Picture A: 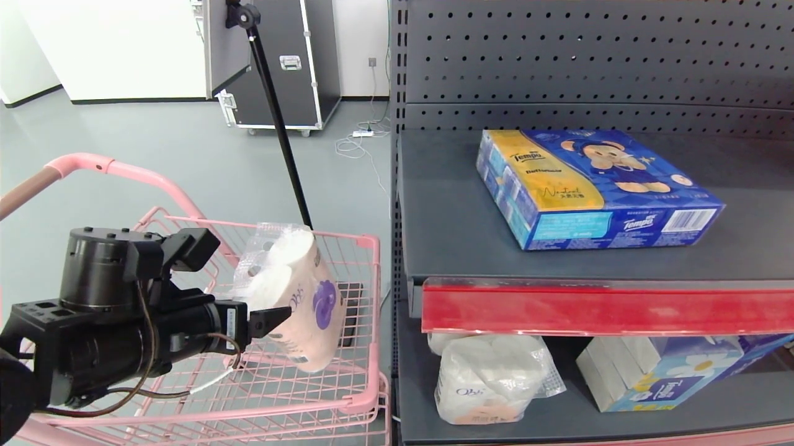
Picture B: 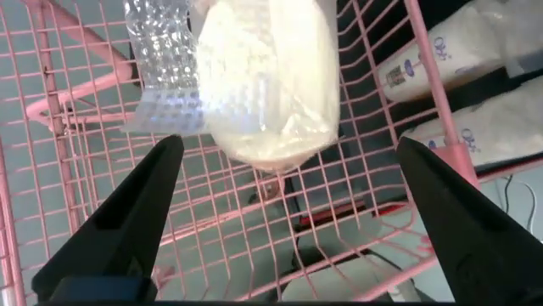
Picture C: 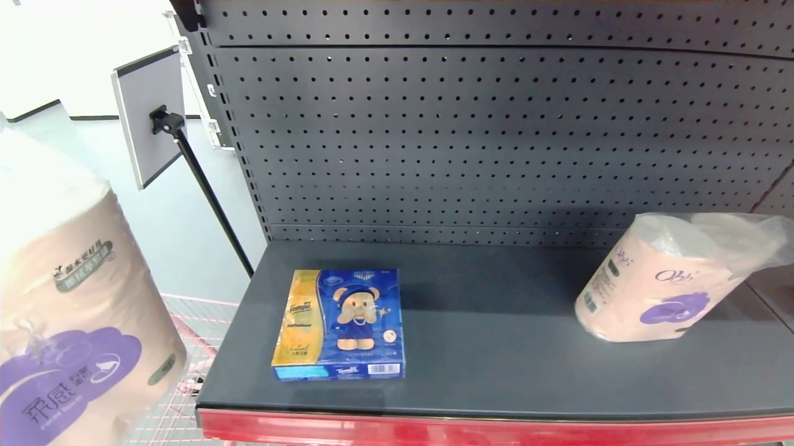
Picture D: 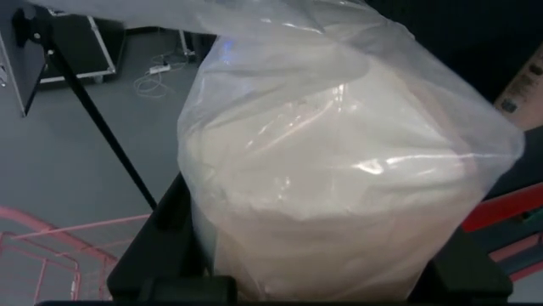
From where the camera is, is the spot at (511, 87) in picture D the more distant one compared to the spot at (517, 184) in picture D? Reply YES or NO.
YES.

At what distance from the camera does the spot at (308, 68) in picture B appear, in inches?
4.7 inches.

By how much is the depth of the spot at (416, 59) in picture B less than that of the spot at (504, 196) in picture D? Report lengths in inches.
2.8 inches.

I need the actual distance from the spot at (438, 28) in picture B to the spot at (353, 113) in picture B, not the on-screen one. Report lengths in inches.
6.2 inches.

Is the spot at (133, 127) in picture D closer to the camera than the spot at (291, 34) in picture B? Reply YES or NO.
NO.

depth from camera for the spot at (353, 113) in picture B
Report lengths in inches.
17.3 inches.

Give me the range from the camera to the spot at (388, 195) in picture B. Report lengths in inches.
16.7 inches.

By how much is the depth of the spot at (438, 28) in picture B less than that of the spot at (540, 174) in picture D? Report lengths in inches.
5.3 inches.

